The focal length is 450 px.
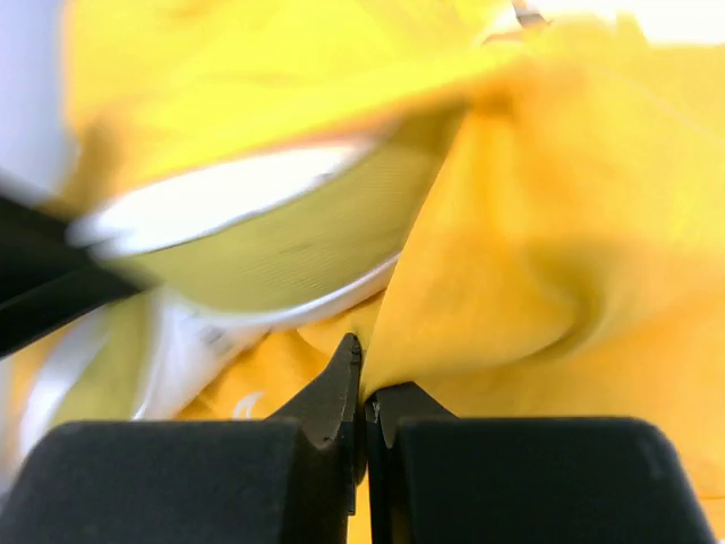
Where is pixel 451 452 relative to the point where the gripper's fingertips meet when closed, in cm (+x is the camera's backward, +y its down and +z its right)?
(11.5, -1.0, 0.8)

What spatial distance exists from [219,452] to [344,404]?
0.057 m

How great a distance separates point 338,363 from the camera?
11.6cm

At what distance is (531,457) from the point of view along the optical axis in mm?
33

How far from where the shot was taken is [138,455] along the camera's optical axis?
33mm

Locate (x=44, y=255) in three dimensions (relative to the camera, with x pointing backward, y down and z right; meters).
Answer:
(-0.171, -0.006, -0.124)

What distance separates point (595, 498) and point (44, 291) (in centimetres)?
20.4

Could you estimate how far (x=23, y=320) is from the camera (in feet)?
0.574

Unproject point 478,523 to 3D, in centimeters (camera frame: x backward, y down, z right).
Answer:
(-3.0, 1.7, 0.8)

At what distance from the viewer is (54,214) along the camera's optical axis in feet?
0.572

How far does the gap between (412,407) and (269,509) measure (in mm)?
58

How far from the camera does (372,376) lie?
0.335ft

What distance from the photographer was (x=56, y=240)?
0.172 metres

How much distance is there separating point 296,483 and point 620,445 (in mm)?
26

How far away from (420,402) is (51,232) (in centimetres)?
16.0

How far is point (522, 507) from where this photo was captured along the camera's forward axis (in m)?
0.031

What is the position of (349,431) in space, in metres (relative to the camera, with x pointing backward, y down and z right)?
(-0.076, 0.027, -0.003)

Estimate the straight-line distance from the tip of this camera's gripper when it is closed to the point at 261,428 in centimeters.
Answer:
11.4

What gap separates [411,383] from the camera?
0.101 meters
